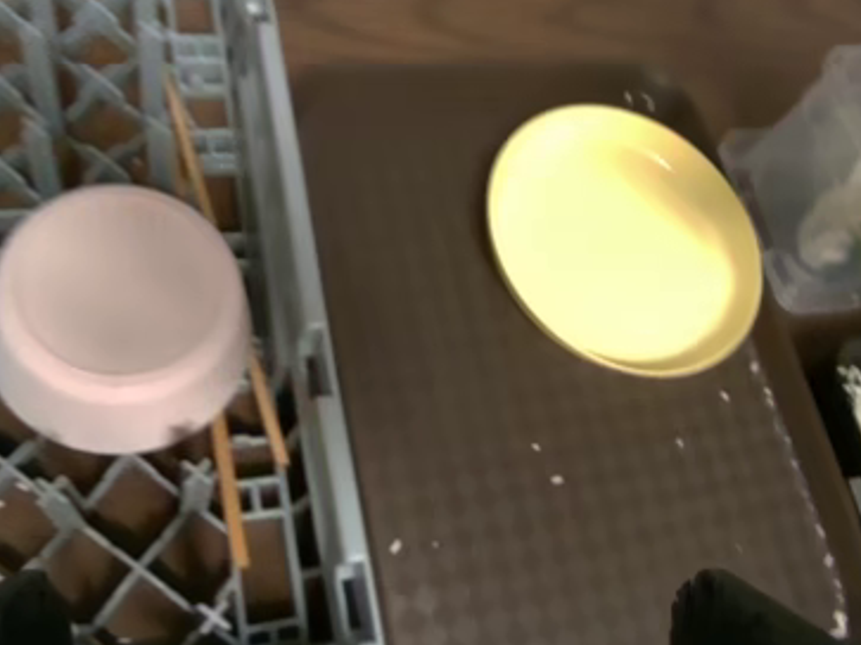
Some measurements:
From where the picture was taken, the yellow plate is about 19 inches away.
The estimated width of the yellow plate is 7 inches.
